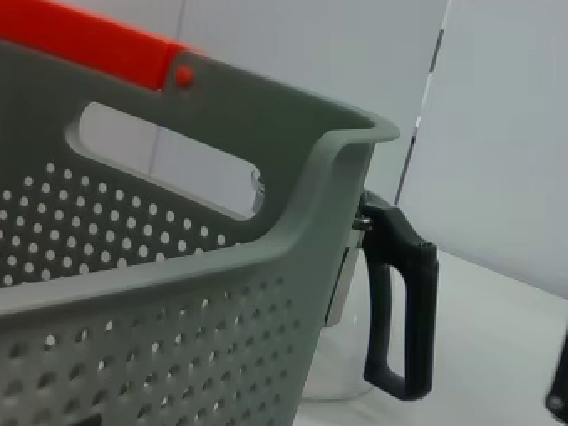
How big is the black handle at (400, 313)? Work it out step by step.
Real size ≈ 10.9 cm
Opposite edges: (399, 209), (402, 399)
Size in the image = √((402 − 399)² + (399 − 209)²) = 190 px
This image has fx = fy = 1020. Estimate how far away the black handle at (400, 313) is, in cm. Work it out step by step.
Distance = focal length × real size ÷ size in the image = 1020 × 10.9 ÷ 190 = 58.5 cm
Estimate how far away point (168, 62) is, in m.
0.458
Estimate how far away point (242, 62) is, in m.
0.728
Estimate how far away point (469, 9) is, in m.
0.967
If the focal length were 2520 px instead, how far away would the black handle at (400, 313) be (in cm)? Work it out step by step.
Distance = focal length × real size ÷ size in the image = 2520 × 10.9 ÷ 190 = 144.6 cm
